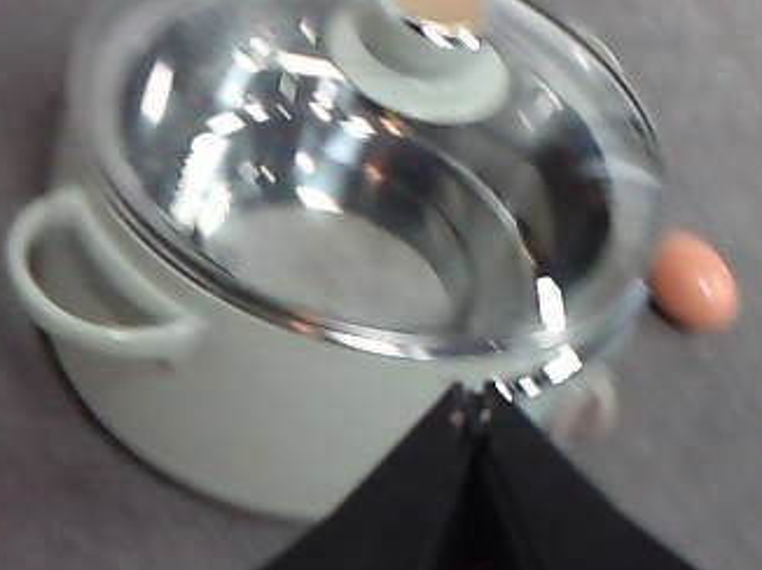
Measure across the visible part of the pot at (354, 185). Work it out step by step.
True size: about 21.8 cm
Edges: (62, 131), (627, 328)
Size in pixels = sqrt((627 - 62)^2 + (328 - 131)^2) = 598 px
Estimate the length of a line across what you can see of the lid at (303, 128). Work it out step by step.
True size: about 23.6 cm
Edges: (73, 86), (657, 194)
Size in pixels = sqrt((657 - 73)^2 + (194 - 86)^2) = 594 px
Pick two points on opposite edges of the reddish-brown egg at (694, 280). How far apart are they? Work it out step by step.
True size: about 5.1 cm
Edges: (694, 237), (694, 328)
Size in pixels = 328 - 237 = 91 px
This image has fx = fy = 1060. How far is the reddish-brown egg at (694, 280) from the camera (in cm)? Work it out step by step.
Depth = focal length * true size / size in pixels = 1060 * 5.1 / 91 = 59.4 cm
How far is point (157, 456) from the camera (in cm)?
39.9
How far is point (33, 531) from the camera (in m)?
0.403
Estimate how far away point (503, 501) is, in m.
0.100
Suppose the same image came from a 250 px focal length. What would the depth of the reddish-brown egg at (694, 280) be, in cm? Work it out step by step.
Depth = focal length * true size / size in pixels = 250 * 5.1 / 91 = 14.0 cm
